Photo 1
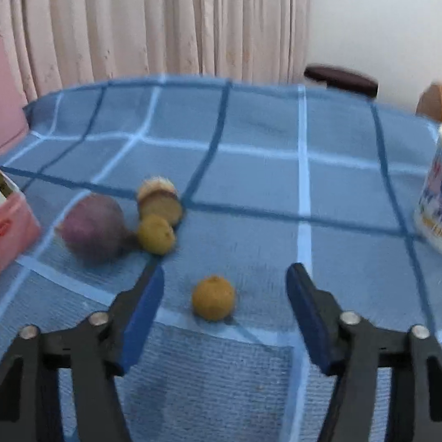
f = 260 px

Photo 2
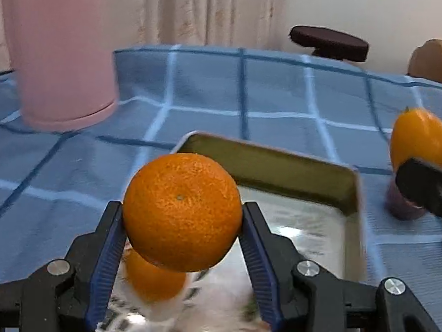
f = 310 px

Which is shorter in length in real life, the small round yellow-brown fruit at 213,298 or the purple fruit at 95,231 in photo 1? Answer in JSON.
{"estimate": "small round yellow-brown fruit"}
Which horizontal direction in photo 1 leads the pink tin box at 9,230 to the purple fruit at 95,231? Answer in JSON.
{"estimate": "right"}
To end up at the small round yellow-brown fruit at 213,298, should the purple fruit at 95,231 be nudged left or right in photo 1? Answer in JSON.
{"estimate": "right"}
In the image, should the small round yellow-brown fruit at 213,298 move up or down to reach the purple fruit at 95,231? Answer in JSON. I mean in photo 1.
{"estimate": "up"}
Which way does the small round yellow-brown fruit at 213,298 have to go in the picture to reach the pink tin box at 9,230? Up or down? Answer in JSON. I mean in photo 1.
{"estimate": "up"}
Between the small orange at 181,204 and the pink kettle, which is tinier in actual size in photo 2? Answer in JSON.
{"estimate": "small orange"}
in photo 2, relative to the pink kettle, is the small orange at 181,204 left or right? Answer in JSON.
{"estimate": "right"}
